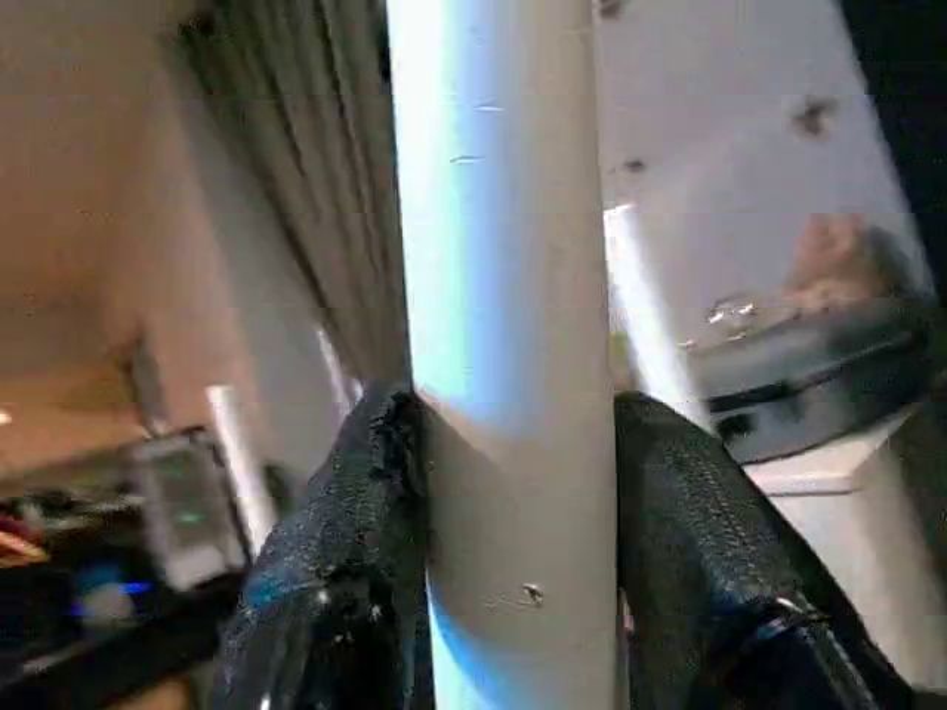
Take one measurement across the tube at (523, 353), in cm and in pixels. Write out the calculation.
True size ≈ 3.1 cm
Edge pixels: (411, 359), (606, 349)
Size in the image = √((606 − 411)² + (359 − 349)²) = 195 px
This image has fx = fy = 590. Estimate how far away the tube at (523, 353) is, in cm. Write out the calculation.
Depth = focal length × true size / size in the image = 590 × 3.1 / 195 = 9.4 cm
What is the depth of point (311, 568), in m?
0.066
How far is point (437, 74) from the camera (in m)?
0.087
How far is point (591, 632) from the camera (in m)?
0.089
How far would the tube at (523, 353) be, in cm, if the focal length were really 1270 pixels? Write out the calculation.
Depth = focal length × true size / size in the image = 1270 × 3.1 / 195 = 20.2 cm
